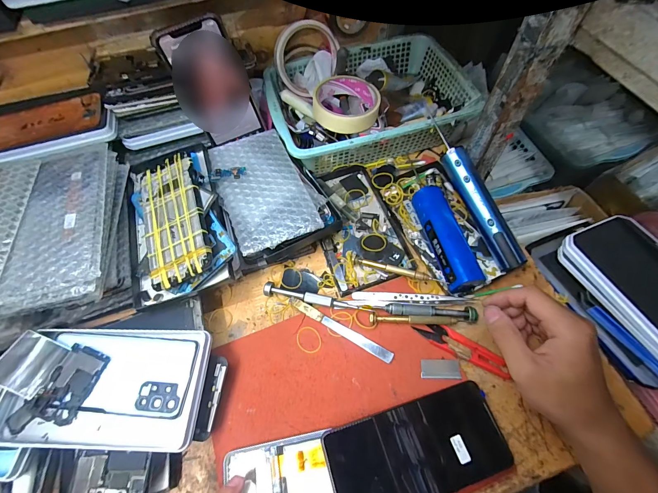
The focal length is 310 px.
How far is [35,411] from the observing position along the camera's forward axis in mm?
284

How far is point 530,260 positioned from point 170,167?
0.441 m

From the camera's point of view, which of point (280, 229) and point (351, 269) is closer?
point (280, 229)

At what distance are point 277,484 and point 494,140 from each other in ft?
1.313

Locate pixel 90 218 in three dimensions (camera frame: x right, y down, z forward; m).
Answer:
(-0.228, -0.027, 0.297)

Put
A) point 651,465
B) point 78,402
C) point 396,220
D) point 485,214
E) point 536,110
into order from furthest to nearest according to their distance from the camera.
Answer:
point 536,110 → point 396,220 → point 485,214 → point 78,402 → point 651,465

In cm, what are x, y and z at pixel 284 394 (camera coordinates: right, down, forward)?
(-4.6, 15.1, 31.6)

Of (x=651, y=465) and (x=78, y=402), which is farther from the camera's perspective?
(x=78, y=402)

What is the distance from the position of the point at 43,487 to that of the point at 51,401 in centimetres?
7.7

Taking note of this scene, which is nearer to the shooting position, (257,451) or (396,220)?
(257,451)

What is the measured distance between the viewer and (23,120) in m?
0.380

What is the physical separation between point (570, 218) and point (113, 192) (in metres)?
0.636

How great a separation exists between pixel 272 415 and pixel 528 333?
0.274m

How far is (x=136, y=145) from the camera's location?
1.311ft

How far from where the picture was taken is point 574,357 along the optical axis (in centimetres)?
25.2

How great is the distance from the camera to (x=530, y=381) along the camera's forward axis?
260 mm

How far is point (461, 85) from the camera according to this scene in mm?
427

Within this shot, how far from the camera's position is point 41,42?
353mm

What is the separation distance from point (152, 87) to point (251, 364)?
34.0cm

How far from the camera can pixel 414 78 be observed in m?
0.477

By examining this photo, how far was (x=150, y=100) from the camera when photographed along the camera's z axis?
377 millimetres

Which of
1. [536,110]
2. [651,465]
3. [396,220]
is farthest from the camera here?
[536,110]

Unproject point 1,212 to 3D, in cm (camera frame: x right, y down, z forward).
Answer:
(-30.9, -3.3, 29.3)
